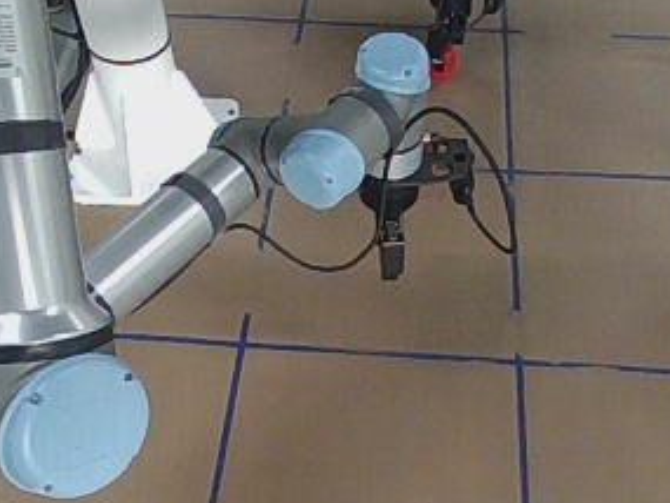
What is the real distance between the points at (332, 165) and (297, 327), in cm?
45.2
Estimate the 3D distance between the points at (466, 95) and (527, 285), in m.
0.463
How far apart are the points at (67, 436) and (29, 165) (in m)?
0.198
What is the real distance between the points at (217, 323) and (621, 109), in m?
0.841
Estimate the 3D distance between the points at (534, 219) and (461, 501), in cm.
52.8
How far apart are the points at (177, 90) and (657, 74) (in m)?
0.891
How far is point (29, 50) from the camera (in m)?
0.604
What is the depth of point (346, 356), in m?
1.240
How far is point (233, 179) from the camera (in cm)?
91.4
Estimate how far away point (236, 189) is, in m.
0.916
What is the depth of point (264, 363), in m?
1.235
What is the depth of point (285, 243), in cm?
134.4
